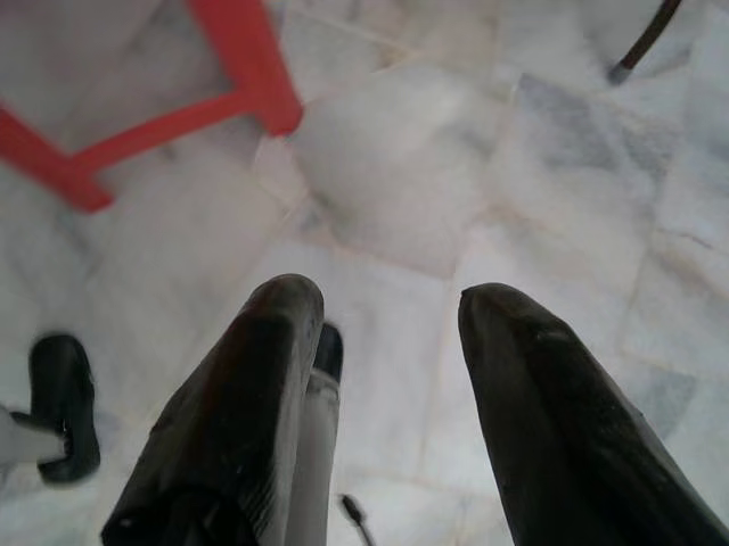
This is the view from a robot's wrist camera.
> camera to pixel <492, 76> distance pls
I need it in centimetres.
Looks like 68.2 centimetres.
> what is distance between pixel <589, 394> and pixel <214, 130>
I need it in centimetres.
Roughly 66.1 centimetres in a straight line.
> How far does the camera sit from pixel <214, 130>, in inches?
About 25.2 inches.
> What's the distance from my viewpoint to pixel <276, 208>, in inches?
I'd estimate 25.4 inches.
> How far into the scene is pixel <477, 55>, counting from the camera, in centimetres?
Around 68.1 centimetres.
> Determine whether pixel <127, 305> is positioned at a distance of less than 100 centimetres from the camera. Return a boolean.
True
